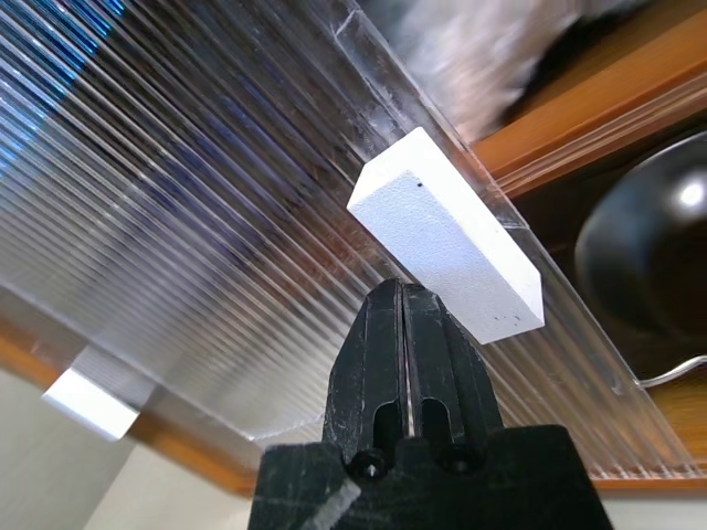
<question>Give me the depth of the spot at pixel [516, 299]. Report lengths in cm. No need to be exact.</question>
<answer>Somewhere near 11 cm.</answer>
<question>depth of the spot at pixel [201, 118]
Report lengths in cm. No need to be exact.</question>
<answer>14 cm, roughly.</answer>
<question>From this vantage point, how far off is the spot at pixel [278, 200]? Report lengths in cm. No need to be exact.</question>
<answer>16 cm from the camera.</answer>
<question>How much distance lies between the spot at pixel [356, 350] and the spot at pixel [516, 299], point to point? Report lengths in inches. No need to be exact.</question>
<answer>It comes to 2 in.</answer>
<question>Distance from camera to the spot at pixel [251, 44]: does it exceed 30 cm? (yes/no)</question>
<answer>no</answer>
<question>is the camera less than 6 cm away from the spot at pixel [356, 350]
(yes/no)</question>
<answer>no</answer>
